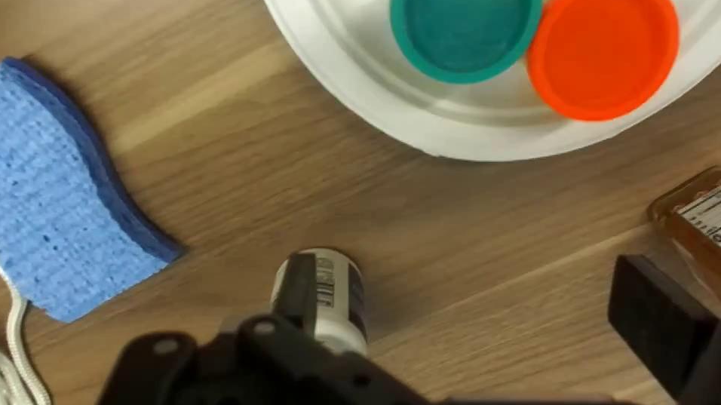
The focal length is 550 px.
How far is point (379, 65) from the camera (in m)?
0.231
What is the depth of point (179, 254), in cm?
28.2
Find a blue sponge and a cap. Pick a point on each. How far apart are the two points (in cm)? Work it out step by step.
Blue sponge: pixel (5, 145), depth ≈ 23.2 cm
Cap: pixel (602, 53), depth ≈ 19.2 cm
Offset across the image ≈ 23.4 cm
Depth offset = 23.2 − 19.2 = 4.0 cm
Total distance = √(offset across the image² + depth offset²) = √(23.4² + 4.0²) = 23.7 cm
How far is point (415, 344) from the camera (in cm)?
31.1
